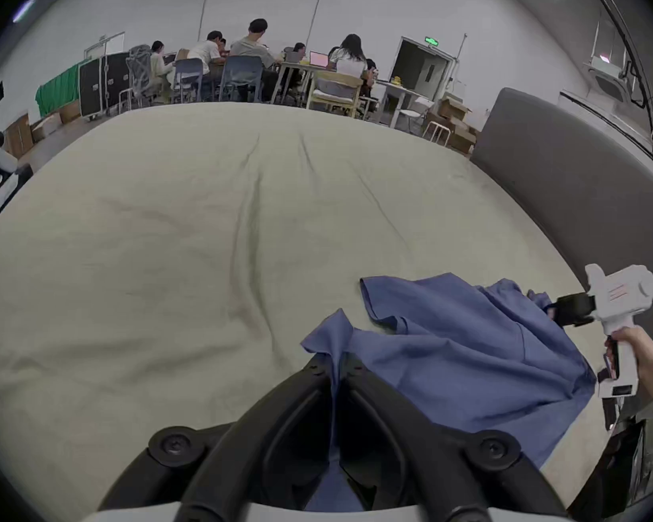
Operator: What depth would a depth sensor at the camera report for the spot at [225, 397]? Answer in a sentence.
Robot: The spot at [225, 397] is at a depth of 15.8 cm.
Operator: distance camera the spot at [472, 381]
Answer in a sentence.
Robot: The spot at [472, 381] sits 15.8 cm from the camera.
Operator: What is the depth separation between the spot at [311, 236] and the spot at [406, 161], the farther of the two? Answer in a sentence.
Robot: Subtracting the depth of the spot at [311, 236] from that of the spot at [406, 161] gives 33.6 cm.
